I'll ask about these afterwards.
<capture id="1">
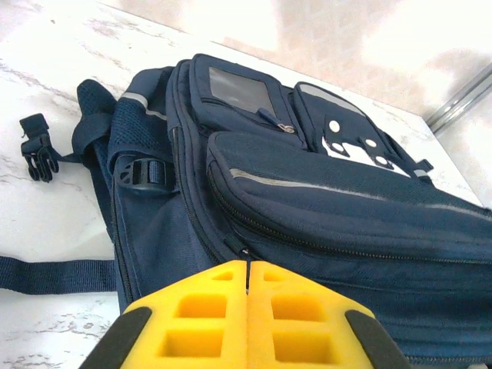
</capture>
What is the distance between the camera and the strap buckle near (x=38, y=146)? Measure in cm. roughly 24.9 centimeters
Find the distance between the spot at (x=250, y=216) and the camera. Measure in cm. roughly 15.4 centimeters
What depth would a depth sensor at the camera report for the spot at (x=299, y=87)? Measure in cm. roughly 39.0 centimeters
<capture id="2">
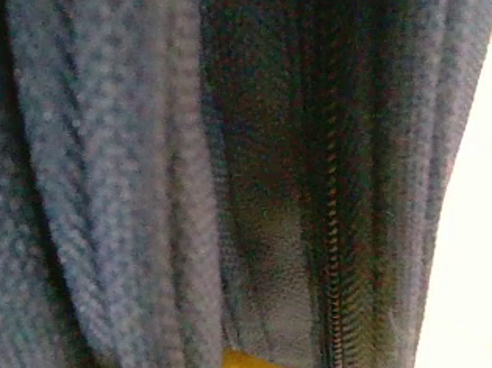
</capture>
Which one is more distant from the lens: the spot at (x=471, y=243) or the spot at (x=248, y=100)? the spot at (x=471, y=243)
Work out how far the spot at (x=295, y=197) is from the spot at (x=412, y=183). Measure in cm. roughly 1.4 centimeters
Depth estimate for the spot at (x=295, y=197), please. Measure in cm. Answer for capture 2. roughly 7.9 centimeters
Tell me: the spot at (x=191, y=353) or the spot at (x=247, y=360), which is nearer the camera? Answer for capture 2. the spot at (x=191, y=353)
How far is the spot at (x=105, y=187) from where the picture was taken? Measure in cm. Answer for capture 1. roughly 26.9 centimeters
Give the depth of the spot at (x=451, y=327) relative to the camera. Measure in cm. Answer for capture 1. roughly 19.5 centimeters
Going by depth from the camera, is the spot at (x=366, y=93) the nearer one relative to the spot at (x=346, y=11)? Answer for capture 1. no
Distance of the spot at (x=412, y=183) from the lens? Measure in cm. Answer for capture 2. roughly 7.2 centimeters
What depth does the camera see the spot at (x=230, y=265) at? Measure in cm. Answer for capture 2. roughly 8.5 centimeters
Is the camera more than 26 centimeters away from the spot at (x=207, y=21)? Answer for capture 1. yes
